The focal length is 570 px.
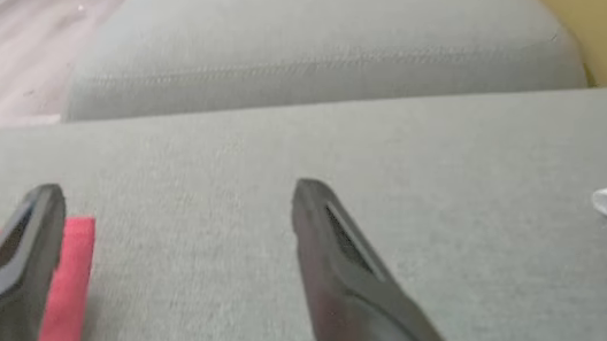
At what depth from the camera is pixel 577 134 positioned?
0.363 metres

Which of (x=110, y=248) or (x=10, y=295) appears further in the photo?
(x=110, y=248)

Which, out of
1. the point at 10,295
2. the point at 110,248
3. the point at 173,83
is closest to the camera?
the point at 10,295

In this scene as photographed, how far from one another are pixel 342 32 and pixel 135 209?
380mm

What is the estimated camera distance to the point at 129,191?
31.0 centimetres

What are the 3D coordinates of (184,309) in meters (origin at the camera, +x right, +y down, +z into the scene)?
(-0.049, 0.058, 0.233)

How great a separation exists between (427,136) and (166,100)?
0.320 m

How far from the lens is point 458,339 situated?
22.4 centimetres

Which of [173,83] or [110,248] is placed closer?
[110,248]

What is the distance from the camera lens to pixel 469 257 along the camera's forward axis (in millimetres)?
261

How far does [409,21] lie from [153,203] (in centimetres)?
41.3

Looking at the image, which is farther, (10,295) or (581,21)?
(581,21)

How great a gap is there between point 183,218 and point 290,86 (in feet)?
1.076

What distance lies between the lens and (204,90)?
59.1cm

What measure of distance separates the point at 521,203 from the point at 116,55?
47.6cm

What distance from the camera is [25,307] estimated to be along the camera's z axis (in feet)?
0.245

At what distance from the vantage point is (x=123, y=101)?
1.948 ft

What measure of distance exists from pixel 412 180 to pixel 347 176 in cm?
3.2

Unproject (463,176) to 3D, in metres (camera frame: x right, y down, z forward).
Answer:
(0.080, 0.003, 0.316)

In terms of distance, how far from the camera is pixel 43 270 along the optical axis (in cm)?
8.3

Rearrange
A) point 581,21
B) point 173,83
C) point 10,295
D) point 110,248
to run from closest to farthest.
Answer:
point 10,295 → point 110,248 → point 173,83 → point 581,21

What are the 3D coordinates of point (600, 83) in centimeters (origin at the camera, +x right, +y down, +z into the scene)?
(28.9, -8.8, 63.5)

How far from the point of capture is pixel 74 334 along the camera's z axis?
20.8 cm
